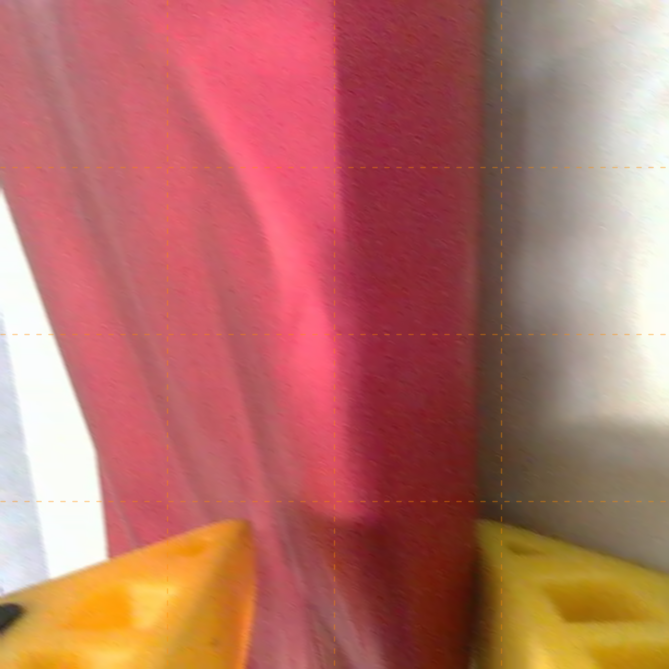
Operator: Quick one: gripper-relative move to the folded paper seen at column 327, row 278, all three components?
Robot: 0.2 inches to the left, 1.9 inches up, 0.0 inches forward
